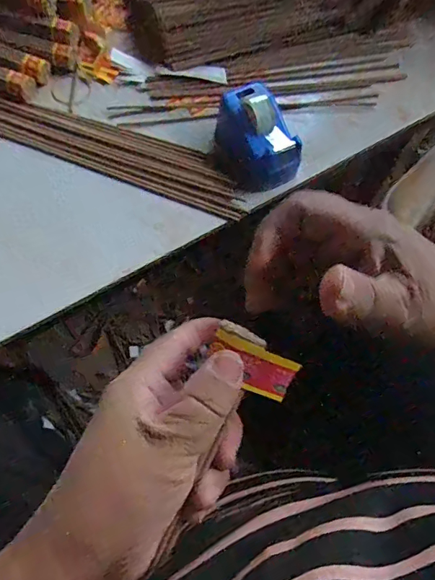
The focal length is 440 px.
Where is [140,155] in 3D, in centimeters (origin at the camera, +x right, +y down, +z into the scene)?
(-8.4, -14.5, 47.7)

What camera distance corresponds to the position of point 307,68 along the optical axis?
1.832 ft

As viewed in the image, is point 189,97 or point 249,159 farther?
point 189,97

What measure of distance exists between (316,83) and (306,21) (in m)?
0.085

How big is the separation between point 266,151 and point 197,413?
1.064 ft

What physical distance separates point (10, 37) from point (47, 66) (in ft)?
0.226

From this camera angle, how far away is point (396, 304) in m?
0.197

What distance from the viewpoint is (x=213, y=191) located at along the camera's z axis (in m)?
0.464

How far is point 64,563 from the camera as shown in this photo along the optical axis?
0.164m

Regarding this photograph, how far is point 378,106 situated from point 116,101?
314 millimetres

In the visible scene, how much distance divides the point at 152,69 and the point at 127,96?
4.8 centimetres

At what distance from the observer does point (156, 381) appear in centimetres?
20.6

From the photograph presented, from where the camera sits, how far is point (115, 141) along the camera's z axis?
0.478m

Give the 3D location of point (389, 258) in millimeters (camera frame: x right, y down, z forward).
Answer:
(79, -14, 204)

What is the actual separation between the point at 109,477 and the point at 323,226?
0.144 metres

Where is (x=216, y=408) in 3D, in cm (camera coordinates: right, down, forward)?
(-0.1, 5.0, 18.4)

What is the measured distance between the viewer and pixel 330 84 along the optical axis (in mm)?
543

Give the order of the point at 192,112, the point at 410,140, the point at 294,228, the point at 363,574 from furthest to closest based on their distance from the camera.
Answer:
the point at 410,140 > the point at 192,112 > the point at 294,228 > the point at 363,574

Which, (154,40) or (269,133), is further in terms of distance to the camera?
(154,40)

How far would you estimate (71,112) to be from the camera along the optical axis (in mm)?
486

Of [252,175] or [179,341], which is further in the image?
[252,175]

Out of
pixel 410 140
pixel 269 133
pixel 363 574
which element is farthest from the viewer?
pixel 410 140

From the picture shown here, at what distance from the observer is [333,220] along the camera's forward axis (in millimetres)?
206
